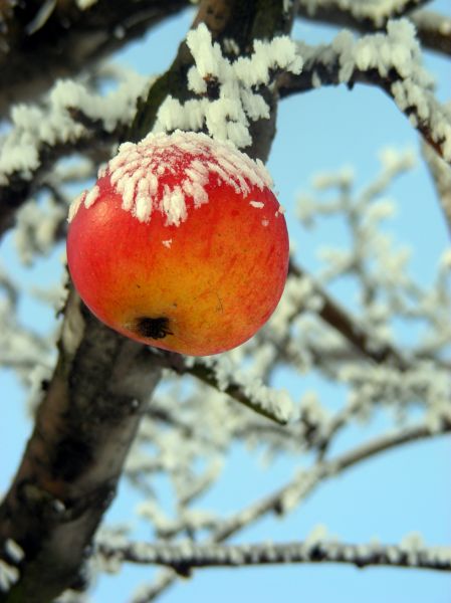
What's the depth to the frost-covered apple at (180,244)? Answer: 27.5 centimetres.
please estimate depth for the frosted twig at (237,387) Answer: 36.9 centimetres.
Which one is less deep in the scene, point (173,89) or point (47,128)? Answer: Point (173,89).
Say the depth of point (147,365). Answer: 37.2 centimetres.
Between the frosted twig at (237,387) and the frost-covered apple at (180,244), how far is it? Answer: 10.8 centimetres.
Quick one: depth of point (75,312)? Answer: 36.6 centimetres.
